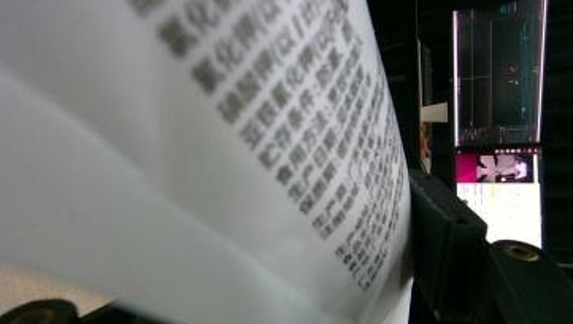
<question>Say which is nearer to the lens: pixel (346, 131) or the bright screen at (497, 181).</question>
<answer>pixel (346, 131)</answer>
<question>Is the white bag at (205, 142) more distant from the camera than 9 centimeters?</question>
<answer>No.</answer>
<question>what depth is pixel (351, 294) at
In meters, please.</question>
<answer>0.073</answer>
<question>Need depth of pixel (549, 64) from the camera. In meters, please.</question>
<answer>2.079</answer>
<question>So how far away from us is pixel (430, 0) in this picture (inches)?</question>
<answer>84.4</answer>
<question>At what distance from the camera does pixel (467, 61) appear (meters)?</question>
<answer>2.214</answer>
